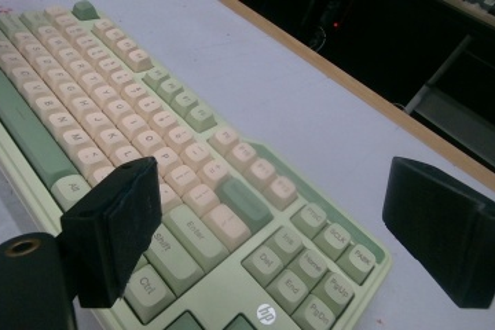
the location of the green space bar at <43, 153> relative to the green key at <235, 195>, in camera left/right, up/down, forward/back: 4 in to the left, 1 in up and 0 in back
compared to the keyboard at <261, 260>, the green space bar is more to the left in this shot.
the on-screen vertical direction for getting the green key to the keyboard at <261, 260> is down
